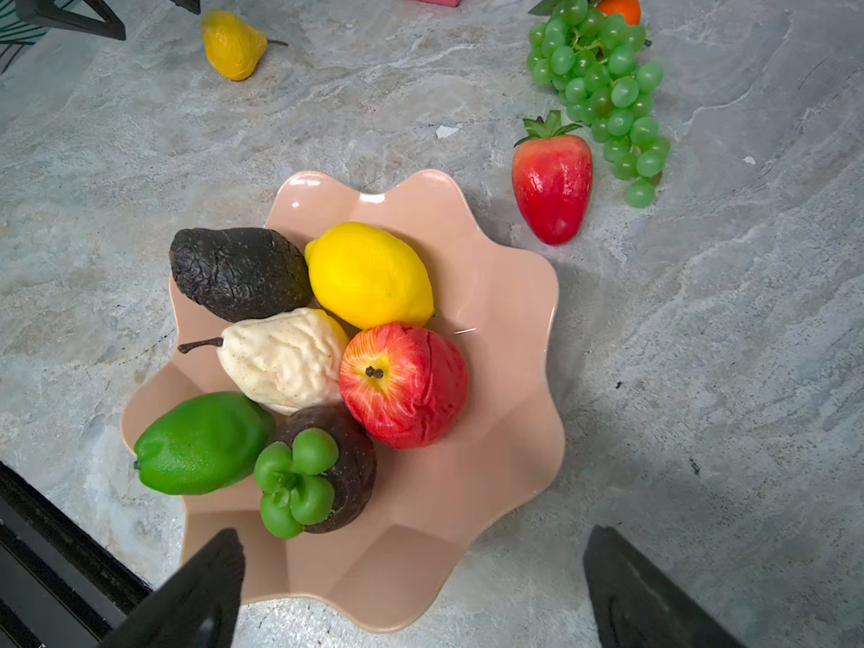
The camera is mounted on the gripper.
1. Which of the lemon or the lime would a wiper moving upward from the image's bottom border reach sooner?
the lime
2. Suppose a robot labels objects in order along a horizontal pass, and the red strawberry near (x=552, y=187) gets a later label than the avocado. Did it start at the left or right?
left
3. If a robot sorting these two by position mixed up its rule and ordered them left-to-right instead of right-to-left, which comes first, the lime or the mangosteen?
the lime
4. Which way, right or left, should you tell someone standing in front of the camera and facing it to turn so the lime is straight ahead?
right
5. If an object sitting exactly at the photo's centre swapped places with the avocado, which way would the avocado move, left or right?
right
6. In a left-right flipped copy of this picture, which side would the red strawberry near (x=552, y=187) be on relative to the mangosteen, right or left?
left
